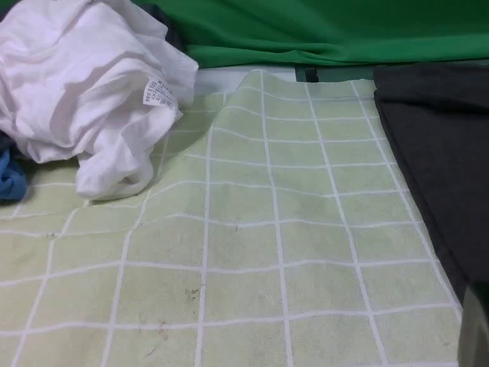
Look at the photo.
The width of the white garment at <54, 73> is 16.7 centimeters.
